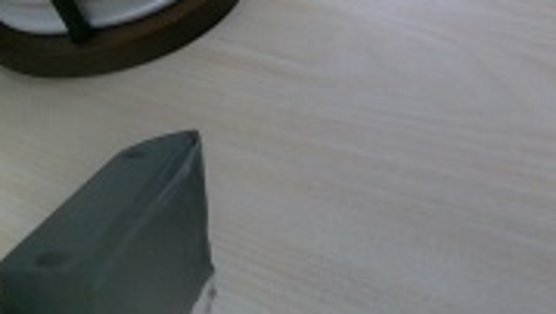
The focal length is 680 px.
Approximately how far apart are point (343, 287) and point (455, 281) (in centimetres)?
2.7

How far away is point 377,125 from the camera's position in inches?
7.92

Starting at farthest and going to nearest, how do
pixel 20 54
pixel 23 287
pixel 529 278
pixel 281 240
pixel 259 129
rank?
pixel 20 54, pixel 259 129, pixel 281 240, pixel 529 278, pixel 23 287

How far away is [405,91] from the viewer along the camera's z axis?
0.209 metres

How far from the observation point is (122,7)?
0.240m

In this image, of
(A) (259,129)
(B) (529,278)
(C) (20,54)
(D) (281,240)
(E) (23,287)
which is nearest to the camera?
(E) (23,287)

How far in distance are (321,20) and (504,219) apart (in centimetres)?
10.9

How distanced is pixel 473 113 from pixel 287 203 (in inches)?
2.43

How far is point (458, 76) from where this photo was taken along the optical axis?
20.9 cm

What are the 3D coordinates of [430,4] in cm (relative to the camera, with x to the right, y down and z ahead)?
(5.5, -5.5, 23.8)

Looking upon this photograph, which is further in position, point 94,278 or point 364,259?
point 364,259

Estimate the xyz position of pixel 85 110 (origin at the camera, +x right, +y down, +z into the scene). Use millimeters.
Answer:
(-62, -16, 234)

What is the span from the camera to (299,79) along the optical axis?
22.3 centimetres

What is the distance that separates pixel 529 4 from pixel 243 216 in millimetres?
126

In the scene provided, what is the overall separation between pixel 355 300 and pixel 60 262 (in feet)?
0.337

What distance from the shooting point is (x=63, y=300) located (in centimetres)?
6.9

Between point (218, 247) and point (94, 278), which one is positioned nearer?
point (94, 278)

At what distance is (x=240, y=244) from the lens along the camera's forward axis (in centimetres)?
18.2

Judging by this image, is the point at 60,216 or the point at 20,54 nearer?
the point at 60,216

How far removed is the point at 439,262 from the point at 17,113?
15.2 cm

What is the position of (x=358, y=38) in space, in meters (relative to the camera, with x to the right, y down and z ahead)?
(0.028, -0.041, 0.232)

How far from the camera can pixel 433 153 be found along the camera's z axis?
18.9cm

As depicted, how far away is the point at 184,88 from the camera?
233 mm
